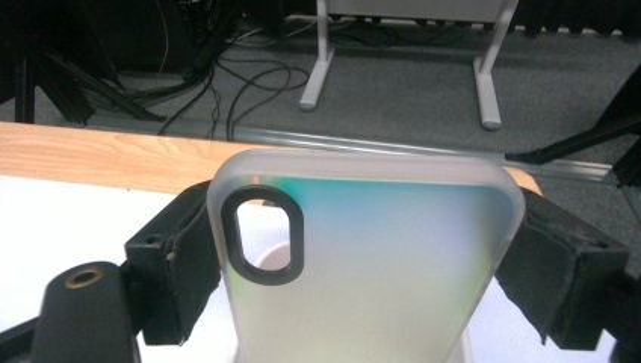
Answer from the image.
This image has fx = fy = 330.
what is distance of the surface at <316, 306> to the camera
Measure in meters. Answer in a sentence.
Answer: I'd estimate 0.08m.
Tell me whether the surface at <526, 68> is closer to the camera than the surface at <294, 342>. (Y/N)
Answer: N.
What's the depth of the surface at <402, 70> in this frame, in meters? Answer in a sentence.
Answer: The camera is 1.60m from the surface at <402, 70>.
In this picture, how far from the camera is the surface at <157, 133>, in meters? Tell me briefly.
Answer: Depth: 1.32m.
